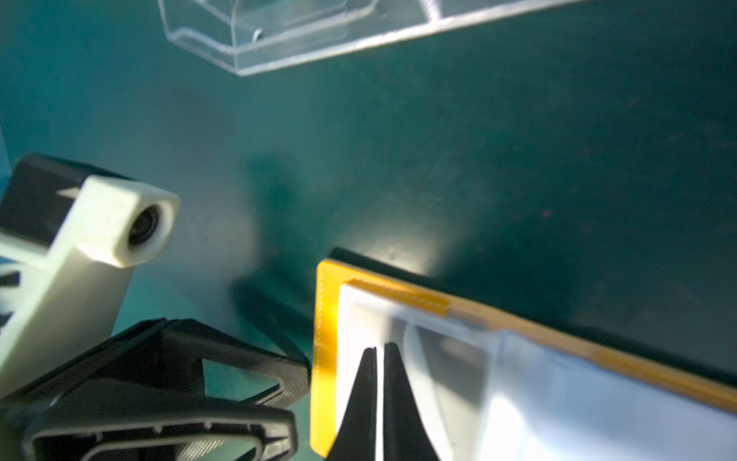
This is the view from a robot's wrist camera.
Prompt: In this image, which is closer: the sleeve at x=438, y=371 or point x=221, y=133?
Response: The sleeve at x=438, y=371.

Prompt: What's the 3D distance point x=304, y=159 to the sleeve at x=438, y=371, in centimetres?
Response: My estimate is 10 centimeters.

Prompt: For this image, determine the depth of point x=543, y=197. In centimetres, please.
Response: 8 centimeters.

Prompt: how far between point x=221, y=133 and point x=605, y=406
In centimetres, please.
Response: I get 19 centimeters.

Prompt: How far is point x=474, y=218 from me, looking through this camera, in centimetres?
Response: 9 centimeters or so.

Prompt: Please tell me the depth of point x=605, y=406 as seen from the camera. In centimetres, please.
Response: Depth: 7 centimeters.

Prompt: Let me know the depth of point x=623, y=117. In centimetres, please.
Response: About 7 centimeters.

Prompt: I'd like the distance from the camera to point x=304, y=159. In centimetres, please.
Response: It's 12 centimeters away.

